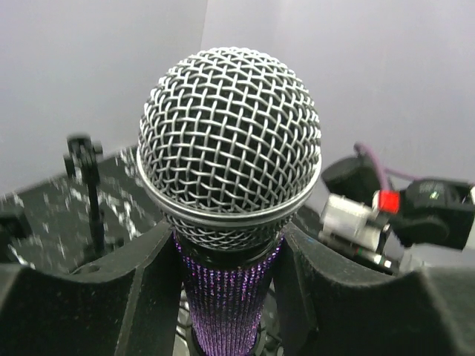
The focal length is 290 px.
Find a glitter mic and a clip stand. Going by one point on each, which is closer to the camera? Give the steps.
Glitter mic: pixel (230, 161), depth ~ 6.7 cm
Clip stand: pixel (15, 226), depth ~ 21.5 cm
Compare the depths: 6.7 < 21.5
Closer: glitter mic
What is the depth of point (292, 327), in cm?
9.4
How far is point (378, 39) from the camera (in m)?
0.552
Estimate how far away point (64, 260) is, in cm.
52.4
